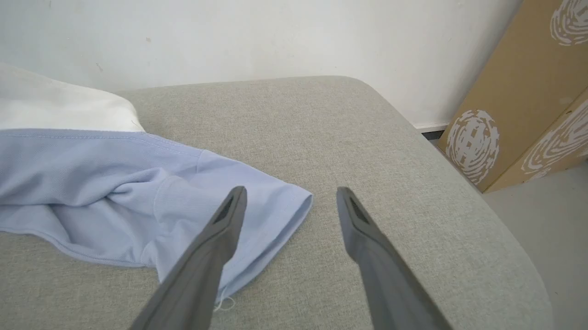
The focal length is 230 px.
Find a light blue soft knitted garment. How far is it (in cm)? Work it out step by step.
Location: (113, 193)
Edges: (129, 265), (163, 138)
Size in the image = √((163 - 129)² + (265 - 138)²) = 131 px
Actual size ≈ 11.6 cm
Depth = focal length × actual size / size in the image = 230 × 11.6 / 131 = 20.4 cm
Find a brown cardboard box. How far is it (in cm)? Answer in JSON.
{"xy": [531, 81], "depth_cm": 51.2}
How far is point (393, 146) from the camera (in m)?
0.304
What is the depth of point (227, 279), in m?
0.172
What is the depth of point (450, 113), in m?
0.798
